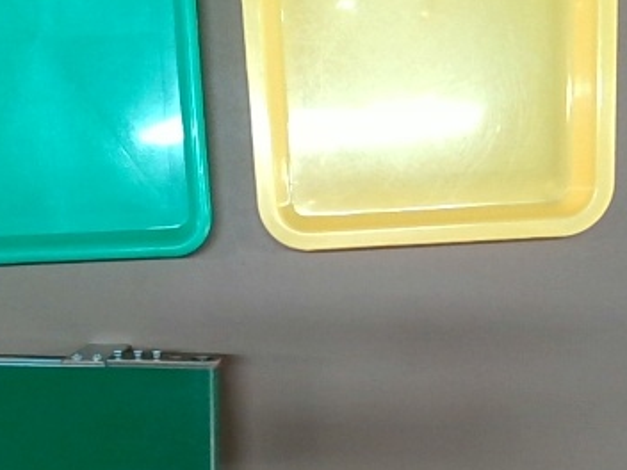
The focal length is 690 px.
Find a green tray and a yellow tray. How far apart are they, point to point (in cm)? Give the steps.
Green tray: pixel (29, 34), depth ~ 52.4 cm
Yellow tray: pixel (430, 47), depth ~ 51.6 cm
Offset in the image plane ~ 30.6 cm
Depth offset = 52.4 - 51.6 = 0.8 cm
Distance = sqrt(offset in the image plane**2 + depth offset**2) = sqrt(30.6**2 + 0.8**2) = 30.6 cm
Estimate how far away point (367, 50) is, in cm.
51.8
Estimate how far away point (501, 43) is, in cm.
51.4
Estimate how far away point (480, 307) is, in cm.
55.1
